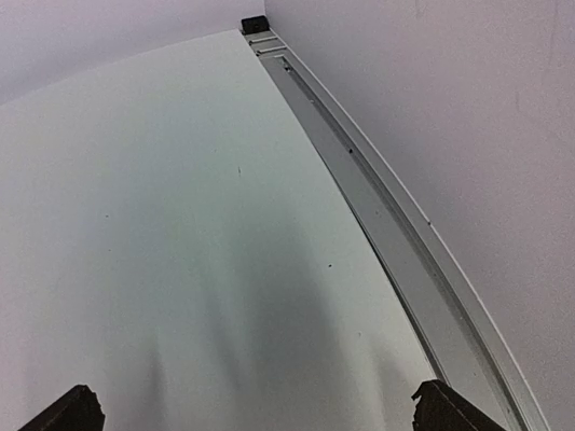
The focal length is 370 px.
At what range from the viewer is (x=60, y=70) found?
350 mm

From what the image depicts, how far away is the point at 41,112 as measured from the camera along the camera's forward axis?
29.8 centimetres

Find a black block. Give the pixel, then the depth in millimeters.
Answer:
[254,25], 393 millimeters

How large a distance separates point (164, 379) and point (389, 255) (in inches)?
5.12

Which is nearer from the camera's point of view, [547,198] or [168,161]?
[547,198]

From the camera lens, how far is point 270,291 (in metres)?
0.179

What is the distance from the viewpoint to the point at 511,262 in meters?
0.147

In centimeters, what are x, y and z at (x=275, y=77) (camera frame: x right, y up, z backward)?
(-1.0, 12.6, -32.2)

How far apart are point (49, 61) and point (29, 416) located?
1.230ft

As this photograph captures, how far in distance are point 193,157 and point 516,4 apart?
20.5 cm

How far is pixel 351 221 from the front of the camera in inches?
8.06

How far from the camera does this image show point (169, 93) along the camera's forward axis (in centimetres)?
29.8

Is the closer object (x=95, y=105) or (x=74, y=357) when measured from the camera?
(x=74, y=357)

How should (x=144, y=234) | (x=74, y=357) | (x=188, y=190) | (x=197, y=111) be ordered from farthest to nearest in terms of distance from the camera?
(x=197, y=111), (x=188, y=190), (x=144, y=234), (x=74, y=357)

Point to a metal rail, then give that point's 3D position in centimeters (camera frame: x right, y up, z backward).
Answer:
[397,254], at (6.0, -2.1, -19.5)

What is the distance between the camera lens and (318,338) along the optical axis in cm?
16.3

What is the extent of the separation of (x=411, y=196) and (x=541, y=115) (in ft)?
0.369

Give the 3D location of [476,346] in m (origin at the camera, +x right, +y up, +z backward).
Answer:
(0.094, -0.064, -0.160)

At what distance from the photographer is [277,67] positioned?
13.12 inches
